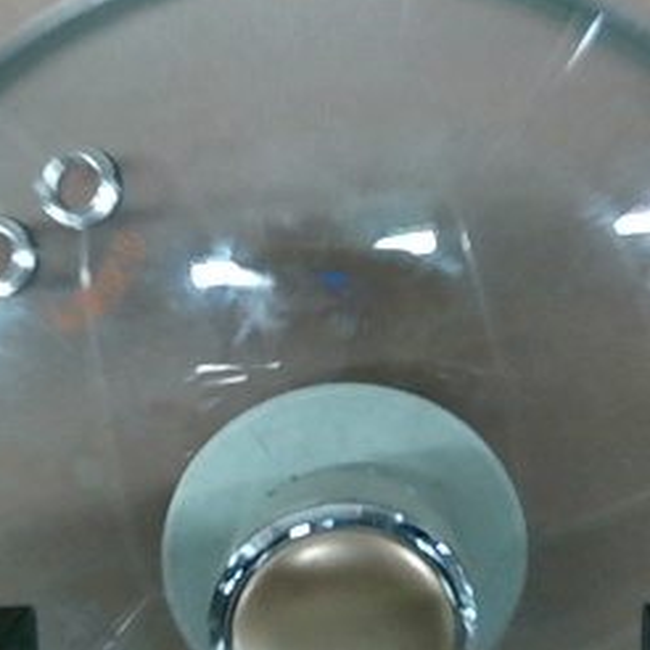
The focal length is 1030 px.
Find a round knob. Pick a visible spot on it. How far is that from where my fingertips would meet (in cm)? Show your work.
Where the fingertips would meet: at (342, 628), depth: about 16.4 cm
Round knob: at (342, 627), depth: about 17.2 cm
Ahead = object depth - fingertip depth = 17.2 - 16.4 = 0.8 cm
Right of the fingertips: about -0.1 cm
Down from the fingertips: about 0.3 cm
Total distance = sqrt(ahead^2 + right^2 + down^2) = sqrt(0.8^2 + (-0.1)^2 + 0.3^2) = 0.9 cm
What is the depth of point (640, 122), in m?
0.216
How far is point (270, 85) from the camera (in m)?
0.209
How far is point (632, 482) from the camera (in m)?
0.229
